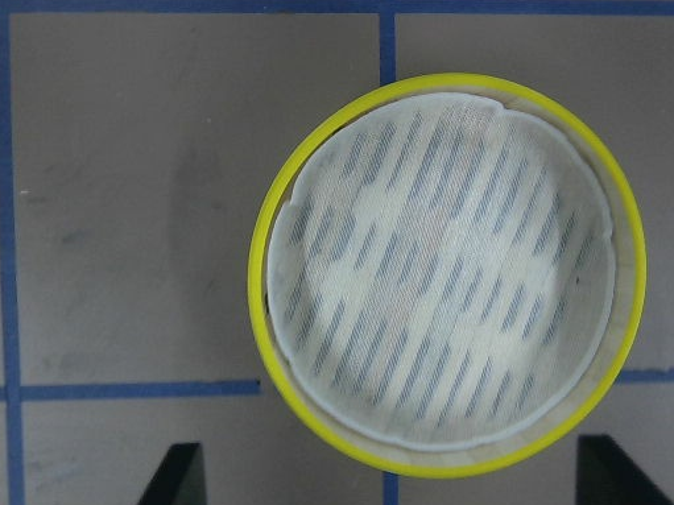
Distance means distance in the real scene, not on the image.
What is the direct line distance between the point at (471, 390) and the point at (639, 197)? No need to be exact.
About 17 cm, straight-line.
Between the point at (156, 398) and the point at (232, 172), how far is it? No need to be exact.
That's roughly 15 cm.
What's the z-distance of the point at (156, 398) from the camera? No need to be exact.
39 cm.
